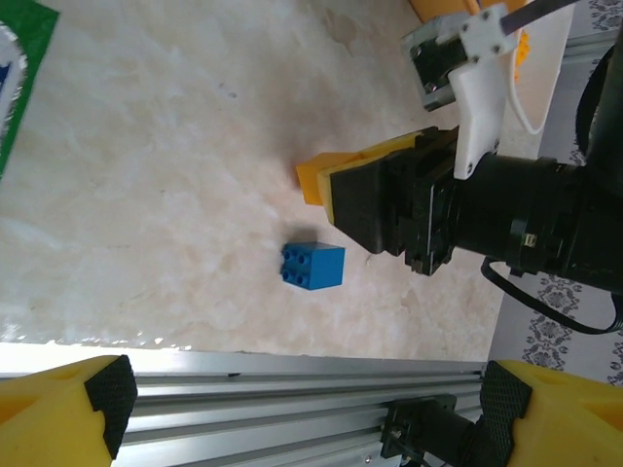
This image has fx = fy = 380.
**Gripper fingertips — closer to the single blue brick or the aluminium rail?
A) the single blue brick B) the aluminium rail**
A

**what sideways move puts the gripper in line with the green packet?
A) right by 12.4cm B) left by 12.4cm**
B

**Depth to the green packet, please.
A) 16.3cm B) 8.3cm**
A

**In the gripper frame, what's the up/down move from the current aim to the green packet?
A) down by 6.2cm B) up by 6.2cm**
B

